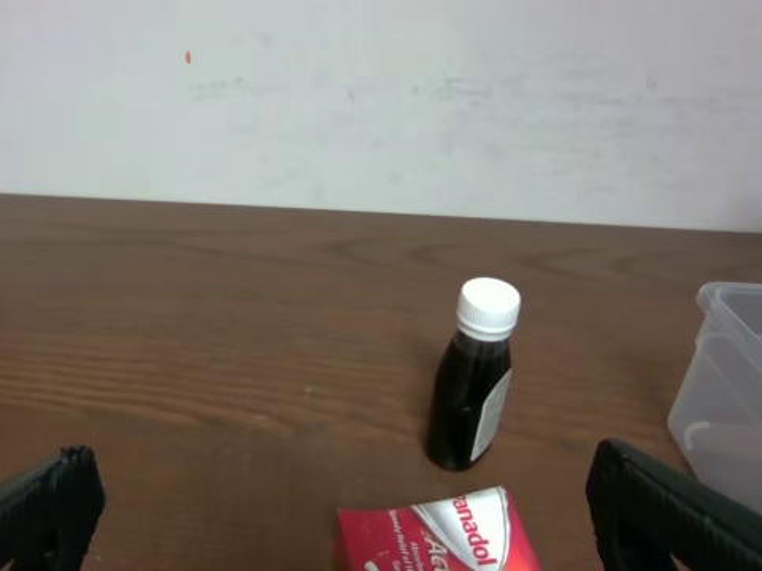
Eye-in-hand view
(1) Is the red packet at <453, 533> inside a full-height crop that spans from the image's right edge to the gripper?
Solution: Yes
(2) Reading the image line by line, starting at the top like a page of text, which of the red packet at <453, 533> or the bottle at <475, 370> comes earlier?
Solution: The bottle
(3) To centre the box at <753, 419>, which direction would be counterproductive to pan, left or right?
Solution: Left
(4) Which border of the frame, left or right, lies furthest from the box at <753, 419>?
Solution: Left
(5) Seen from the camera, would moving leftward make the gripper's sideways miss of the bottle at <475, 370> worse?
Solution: Yes
